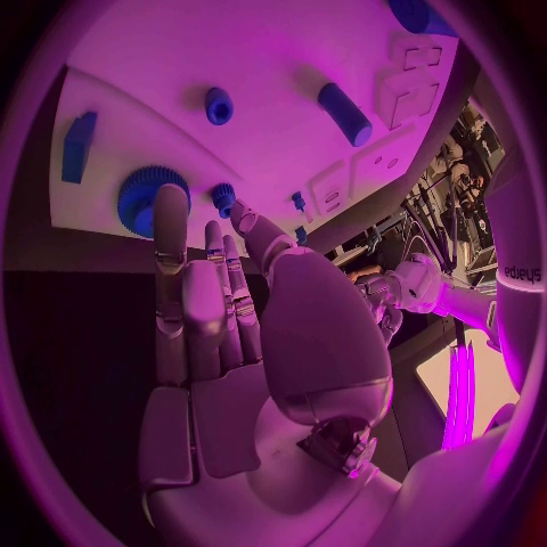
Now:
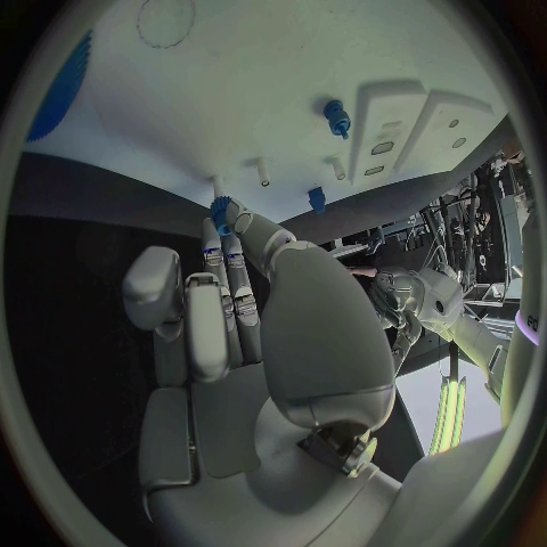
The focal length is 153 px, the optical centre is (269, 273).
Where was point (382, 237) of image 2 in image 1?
[378, 235]
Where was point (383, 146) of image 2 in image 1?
[332, 195]
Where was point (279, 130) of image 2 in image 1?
[271, 213]
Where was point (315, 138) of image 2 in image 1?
[290, 209]
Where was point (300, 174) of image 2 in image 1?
[286, 225]
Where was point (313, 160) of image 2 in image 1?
[292, 216]
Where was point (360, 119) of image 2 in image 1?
[312, 192]
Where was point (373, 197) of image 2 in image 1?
[346, 216]
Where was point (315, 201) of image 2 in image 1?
[299, 236]
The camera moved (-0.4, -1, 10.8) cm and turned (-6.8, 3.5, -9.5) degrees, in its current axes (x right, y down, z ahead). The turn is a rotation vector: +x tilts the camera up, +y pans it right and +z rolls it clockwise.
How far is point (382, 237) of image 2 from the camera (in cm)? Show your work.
In image 1: (378, 235)
Lens distortion: too large to triangulate
Depth ≈ 107.9 cm
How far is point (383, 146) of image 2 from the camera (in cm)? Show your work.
In image 1: (332, 195)
Lens distortion: too large to triangulate
Depth ≈ 10.0 cm
